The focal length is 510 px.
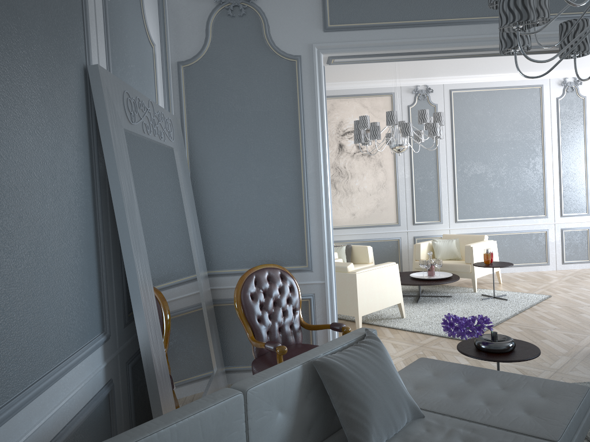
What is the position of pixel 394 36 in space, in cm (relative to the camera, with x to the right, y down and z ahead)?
(66, -117, 339)

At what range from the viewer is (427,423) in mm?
1939

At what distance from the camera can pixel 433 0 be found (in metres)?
3.39

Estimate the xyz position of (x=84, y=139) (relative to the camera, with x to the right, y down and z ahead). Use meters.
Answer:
(-0.77, -0.27, 1.87)

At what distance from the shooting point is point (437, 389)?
2271 mm

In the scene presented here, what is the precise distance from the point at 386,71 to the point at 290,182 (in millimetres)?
3614

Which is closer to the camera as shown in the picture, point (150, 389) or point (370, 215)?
point (150, 389)

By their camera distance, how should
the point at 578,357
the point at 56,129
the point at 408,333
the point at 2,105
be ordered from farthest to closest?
the point at 408,333 → the point at 578,357 → the point at 56,129 → the point at 2,105

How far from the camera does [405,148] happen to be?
5.35 m

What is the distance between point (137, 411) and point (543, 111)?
264 inches

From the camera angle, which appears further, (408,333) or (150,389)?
(408,333)

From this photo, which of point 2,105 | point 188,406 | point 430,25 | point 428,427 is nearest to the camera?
point 2,105

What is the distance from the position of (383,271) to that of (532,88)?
4.05 metres

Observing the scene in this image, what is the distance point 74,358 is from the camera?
5.47 feet

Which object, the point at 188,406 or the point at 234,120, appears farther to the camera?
the point at 234,120

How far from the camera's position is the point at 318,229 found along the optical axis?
3433mm

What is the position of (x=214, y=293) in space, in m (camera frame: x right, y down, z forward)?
(-0.55, 0.55, 3.44)

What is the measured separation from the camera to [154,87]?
2.90m

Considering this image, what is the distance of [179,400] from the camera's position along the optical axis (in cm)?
227

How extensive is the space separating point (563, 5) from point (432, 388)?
2.70 meters

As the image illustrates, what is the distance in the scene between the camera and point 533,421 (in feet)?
6.29

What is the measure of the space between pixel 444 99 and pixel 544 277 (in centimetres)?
271

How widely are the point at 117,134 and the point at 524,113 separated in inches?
254
